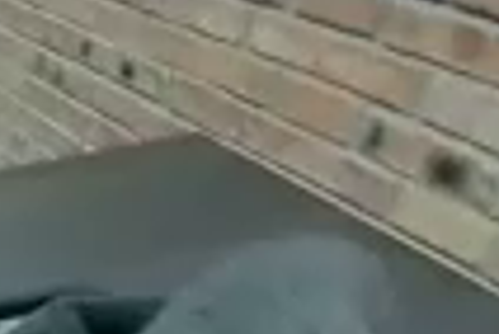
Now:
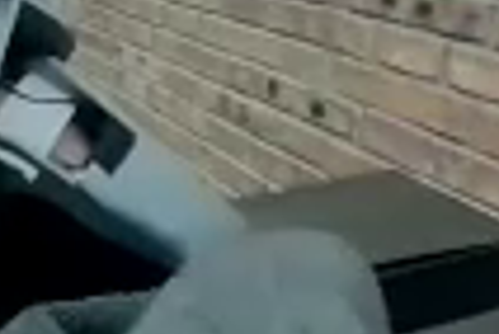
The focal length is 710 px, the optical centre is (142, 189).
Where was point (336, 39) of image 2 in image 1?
[146, 0]
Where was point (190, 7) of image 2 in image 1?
out of view
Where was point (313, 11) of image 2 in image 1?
out of view
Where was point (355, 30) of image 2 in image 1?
out of view
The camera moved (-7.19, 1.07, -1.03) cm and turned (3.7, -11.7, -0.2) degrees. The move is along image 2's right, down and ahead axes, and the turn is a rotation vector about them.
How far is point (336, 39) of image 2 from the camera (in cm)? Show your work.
Same point in image 1: (146, 0)
Lens distortion: too large to triangulate
Depth by eye ≈ 99.5 cm
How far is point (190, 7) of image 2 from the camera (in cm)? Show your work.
Same point in image 1: out of view, so can't triangulate
Depth by eye ≈ 133.2 cm
